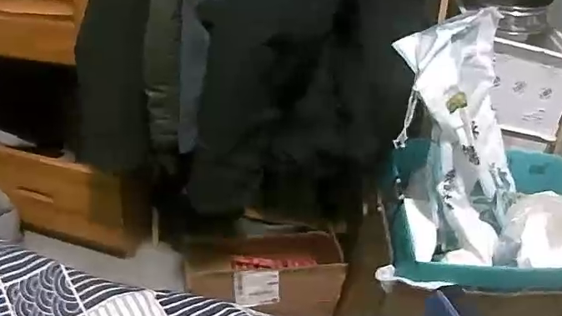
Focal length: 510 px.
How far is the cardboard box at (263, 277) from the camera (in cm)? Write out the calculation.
Real size ≈ 27.6 cm
Edges: (185, 277), (344, 277)
Size in pixels = 344 − 185 = 159 px
Depth = focal length × real size ÷ size in pixels = 510 × 27.6 ÷ 159 = 88.5 cm
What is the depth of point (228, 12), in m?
0.601
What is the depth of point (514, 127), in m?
0.807
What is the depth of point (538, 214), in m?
0.624
